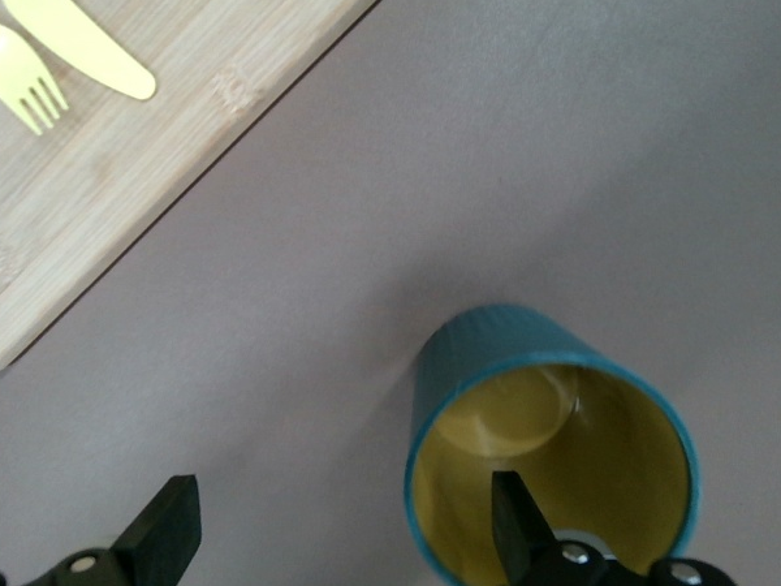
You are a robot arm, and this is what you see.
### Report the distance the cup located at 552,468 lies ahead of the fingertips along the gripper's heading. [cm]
5.3 cm

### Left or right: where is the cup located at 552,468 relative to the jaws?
Right

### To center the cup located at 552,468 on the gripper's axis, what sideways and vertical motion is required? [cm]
Right by 8.7 cm, then down by 2.1 cm

